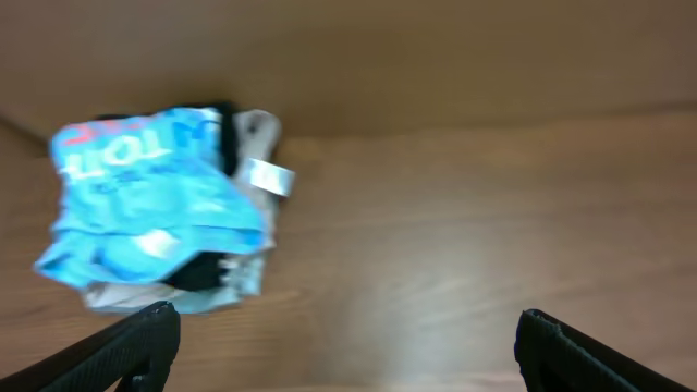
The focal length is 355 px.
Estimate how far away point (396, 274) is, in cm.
50.0
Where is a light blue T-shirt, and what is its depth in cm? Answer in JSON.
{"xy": [152, 202], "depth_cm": 39.6}
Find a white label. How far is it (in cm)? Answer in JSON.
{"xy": [267, 173], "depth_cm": 48.9}
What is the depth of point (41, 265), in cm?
39.2
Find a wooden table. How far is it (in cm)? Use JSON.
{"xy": [468, 240], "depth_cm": 51.5}
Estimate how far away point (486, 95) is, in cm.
51.5
